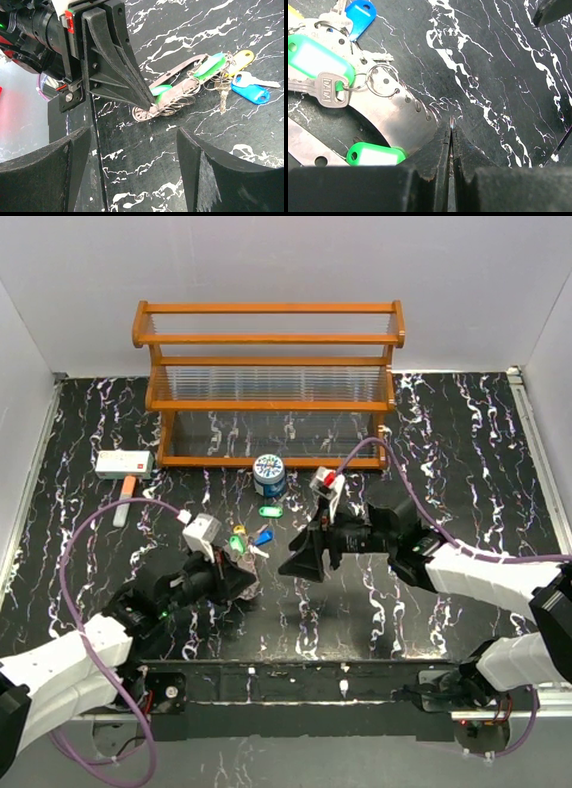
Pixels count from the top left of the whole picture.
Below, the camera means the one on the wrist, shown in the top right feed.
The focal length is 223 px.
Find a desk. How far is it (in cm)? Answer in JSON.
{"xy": [508, 53], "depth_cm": 29.4}
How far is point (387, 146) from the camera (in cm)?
18.3
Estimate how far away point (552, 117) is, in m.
0.320
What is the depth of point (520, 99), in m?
0.289
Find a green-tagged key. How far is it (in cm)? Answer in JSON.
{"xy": [317, 58], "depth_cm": 14.5}
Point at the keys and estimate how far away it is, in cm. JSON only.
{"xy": [333, 90], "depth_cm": 14.8}
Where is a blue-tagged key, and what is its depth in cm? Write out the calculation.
Location: (361, 17)
Endpoints: (346, 8), (367, 27)
Apparent size = sqrt((367 - 346)^2 + (27 - 8)^2) = 28 px
Real size: about 2.3 cm
Depth = focal length * real size / apparent size = 223 * 2.3 / 28 = 18.3 cm
